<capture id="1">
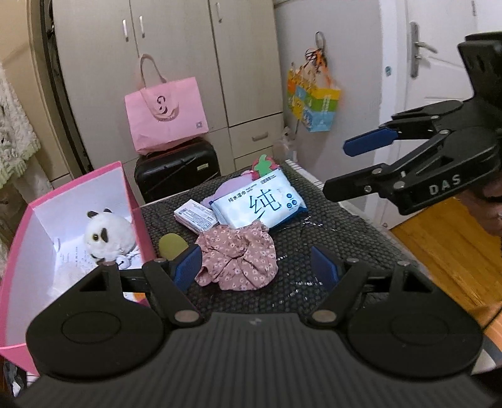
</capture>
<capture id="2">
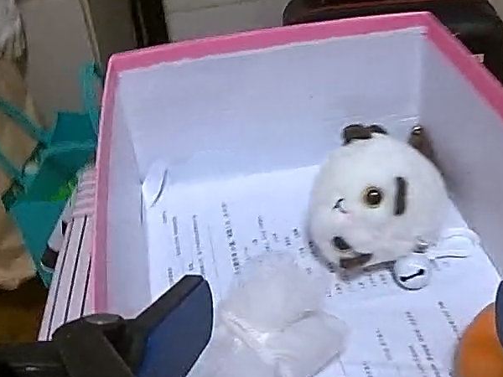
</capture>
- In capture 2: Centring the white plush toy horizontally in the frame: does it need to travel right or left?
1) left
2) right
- 1) left
